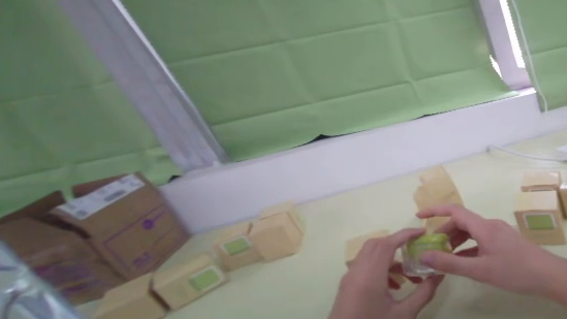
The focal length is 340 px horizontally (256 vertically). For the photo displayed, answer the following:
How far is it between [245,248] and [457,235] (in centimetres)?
36.5

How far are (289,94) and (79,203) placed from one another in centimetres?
43.1

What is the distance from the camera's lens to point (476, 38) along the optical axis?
67.0 centimetres

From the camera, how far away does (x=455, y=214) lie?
1.029ft

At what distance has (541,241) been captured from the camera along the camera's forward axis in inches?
13.41

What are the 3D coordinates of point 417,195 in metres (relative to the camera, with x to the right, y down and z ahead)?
(0.186, 0.078, 0.489)

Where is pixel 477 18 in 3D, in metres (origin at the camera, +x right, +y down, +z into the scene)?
(0.414, -0.436, 0.650)

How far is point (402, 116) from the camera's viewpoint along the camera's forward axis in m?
0.801

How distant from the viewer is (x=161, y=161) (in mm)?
984

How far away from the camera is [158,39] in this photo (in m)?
0.883

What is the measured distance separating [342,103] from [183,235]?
48.7cm

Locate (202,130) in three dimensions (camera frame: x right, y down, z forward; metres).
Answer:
(-0.162, -0.092, 0.909)

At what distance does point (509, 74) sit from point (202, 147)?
29.45 inches

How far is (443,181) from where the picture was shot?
46.4 cm

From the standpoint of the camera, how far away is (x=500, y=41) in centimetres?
64.5

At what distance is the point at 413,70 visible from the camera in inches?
29.59
